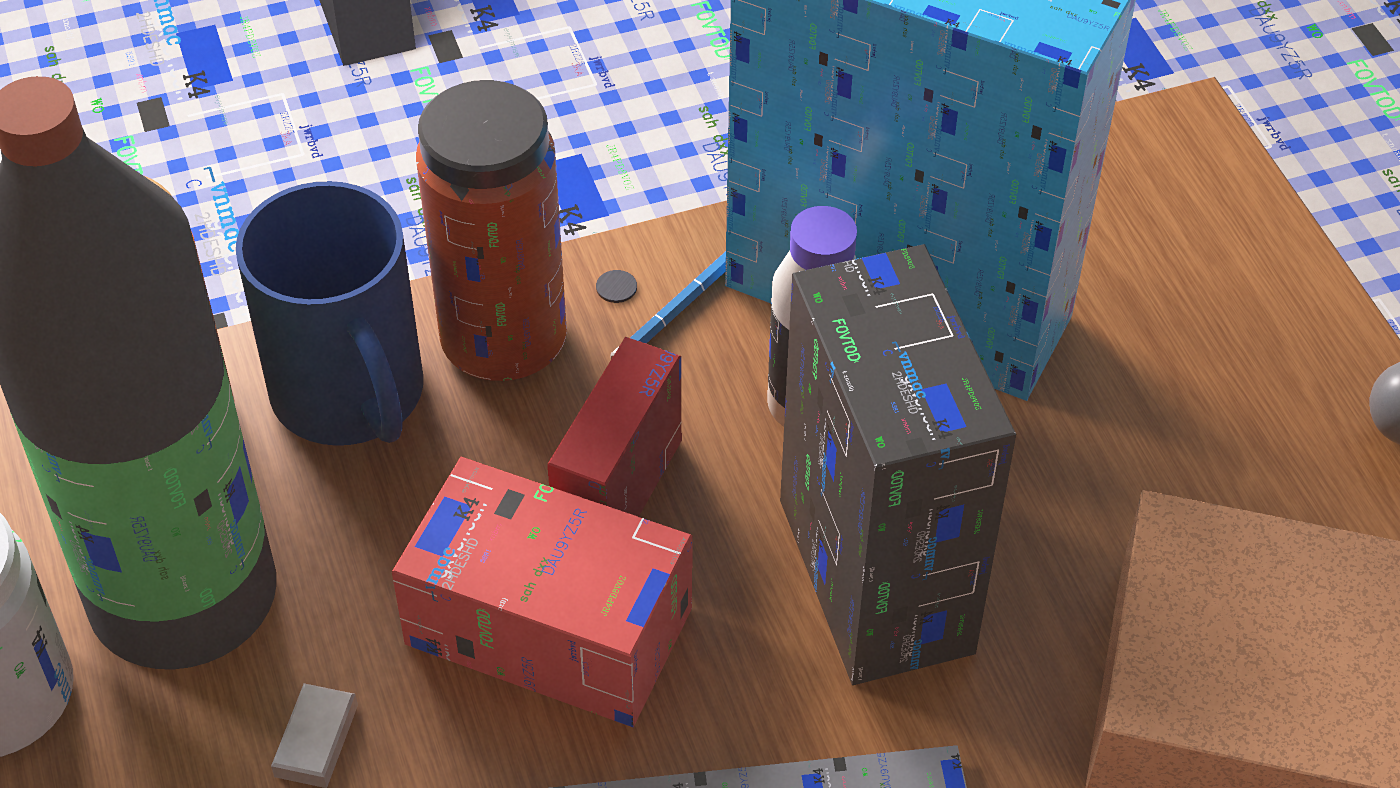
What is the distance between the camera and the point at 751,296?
117.6 centimetres

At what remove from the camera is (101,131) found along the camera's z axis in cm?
249.6

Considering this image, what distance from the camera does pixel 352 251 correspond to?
1114 mm

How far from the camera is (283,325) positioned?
1.049 meters

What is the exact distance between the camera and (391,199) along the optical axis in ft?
7.985

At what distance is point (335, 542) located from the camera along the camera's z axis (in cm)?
107.9

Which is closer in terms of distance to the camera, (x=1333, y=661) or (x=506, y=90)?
(x=1333, y=661)

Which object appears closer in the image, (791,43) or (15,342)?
(15,342)

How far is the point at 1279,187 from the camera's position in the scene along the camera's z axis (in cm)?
122.6

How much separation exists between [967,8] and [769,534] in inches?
10.46

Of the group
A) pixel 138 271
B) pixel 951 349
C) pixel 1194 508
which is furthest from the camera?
pixel 1194 508

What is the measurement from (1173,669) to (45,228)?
0.490 metres

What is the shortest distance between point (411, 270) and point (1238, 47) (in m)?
0.971

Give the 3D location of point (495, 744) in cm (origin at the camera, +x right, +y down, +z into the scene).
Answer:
(-9.1, 15.5, 101.2)

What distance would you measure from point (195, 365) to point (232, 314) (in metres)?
1.454

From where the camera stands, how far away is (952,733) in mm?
1016

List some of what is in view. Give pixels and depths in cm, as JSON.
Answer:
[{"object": "jar", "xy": [492, 228], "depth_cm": 104.7}, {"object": "pencil", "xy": [680, 301], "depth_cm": 116.3}]

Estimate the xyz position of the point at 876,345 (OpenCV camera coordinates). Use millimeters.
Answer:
(73, -20, 940)
